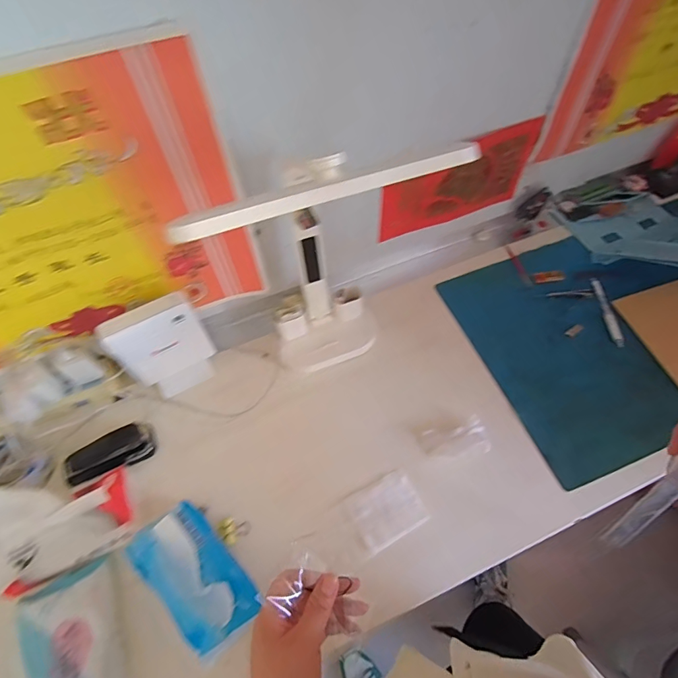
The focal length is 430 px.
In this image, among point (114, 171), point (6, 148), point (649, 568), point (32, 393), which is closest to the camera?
point (6, 148)

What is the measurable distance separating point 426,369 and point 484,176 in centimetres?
32.7

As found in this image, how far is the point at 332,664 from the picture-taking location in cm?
102.4

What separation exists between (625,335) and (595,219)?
0.260 metres

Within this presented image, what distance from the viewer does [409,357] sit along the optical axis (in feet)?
2.268

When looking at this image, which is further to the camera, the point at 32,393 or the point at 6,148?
the point at 32,393

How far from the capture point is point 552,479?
0.597 meters

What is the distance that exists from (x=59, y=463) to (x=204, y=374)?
0.763 ft

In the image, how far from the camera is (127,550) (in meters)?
0.528

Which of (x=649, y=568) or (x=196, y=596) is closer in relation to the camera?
(x=196, y=596)

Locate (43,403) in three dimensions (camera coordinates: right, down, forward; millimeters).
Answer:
(-437, 96, 633)

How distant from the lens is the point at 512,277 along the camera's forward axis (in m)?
0.766

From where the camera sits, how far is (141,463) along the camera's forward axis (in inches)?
24.04

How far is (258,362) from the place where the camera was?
687 mm

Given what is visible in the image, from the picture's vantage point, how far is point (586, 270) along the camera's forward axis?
78.2 cm

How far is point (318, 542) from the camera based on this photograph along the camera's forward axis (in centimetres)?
61.9

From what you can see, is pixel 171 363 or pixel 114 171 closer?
pixel 114 171

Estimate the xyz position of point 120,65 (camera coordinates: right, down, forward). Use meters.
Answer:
(-0.199, -0.249, 0.390)

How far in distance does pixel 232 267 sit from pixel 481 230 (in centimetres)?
48.3

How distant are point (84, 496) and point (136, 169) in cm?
39.8

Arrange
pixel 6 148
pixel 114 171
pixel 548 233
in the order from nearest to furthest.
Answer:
1. pixel 6 148
2. pixel 114 171
3. pixel 548 233

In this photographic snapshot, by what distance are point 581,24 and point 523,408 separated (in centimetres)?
52.3

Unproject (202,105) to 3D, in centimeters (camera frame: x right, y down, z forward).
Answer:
(-14.3, -24.3, 44.6)
